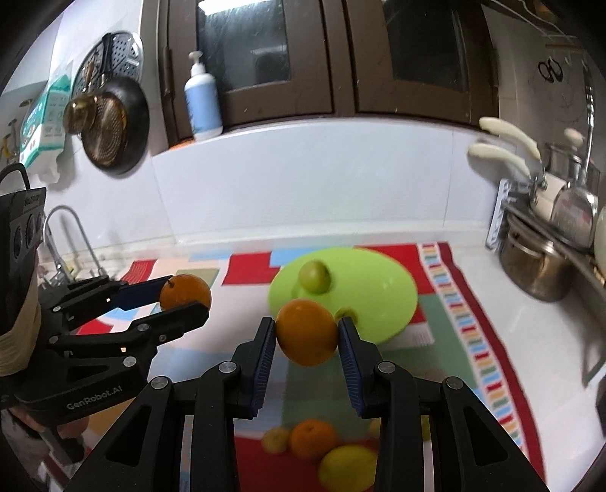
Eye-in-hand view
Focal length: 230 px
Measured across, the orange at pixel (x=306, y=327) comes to 2.9 centimetres.
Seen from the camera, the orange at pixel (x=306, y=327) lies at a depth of 10.4 centimetres.
